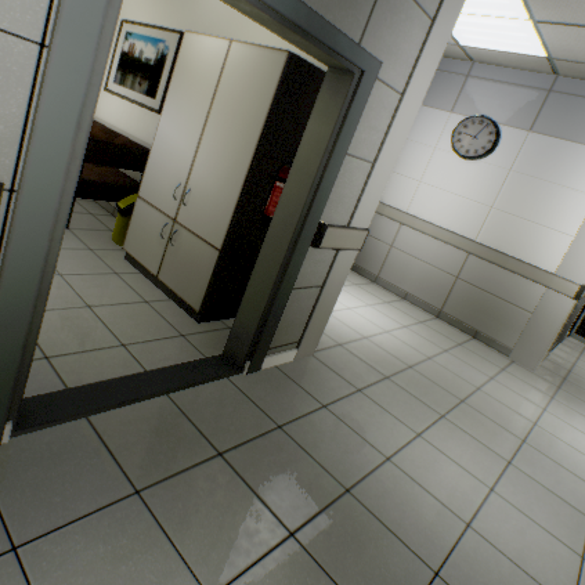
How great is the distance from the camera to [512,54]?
16.5 feet

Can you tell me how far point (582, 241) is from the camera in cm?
532

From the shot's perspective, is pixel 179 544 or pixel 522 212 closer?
pixel 179 544

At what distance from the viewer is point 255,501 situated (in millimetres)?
2207

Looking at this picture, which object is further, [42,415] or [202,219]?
[202,219]

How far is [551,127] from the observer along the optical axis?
17.7 ft

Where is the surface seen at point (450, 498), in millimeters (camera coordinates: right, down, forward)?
(884, 1157, 2847)

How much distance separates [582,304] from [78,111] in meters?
8.54

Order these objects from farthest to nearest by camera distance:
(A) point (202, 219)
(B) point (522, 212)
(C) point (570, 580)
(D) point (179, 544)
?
(B) point (522, 212) > (A) point (202, 219) > (C) point (570, 580) > (D) point (179, 544)

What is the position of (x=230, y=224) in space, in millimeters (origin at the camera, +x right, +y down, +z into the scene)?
(-471, -514, 3200)

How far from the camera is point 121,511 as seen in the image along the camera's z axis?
186cm

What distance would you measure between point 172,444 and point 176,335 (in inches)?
42.4

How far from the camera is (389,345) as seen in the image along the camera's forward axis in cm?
472

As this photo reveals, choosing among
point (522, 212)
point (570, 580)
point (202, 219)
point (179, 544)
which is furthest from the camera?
point (522, 212)

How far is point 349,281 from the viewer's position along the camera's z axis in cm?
639

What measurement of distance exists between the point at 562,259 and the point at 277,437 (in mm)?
4393

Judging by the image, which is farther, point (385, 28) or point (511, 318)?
point (511, 318)

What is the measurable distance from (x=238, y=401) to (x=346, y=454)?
2.31 feet

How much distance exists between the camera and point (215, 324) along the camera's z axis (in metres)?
3.63

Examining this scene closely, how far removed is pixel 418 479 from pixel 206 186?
7.91ft

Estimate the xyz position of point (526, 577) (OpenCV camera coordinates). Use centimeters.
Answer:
(113, 137, 253)

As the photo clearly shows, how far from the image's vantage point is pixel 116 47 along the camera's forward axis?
16.3 ft

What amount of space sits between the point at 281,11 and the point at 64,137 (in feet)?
3.64
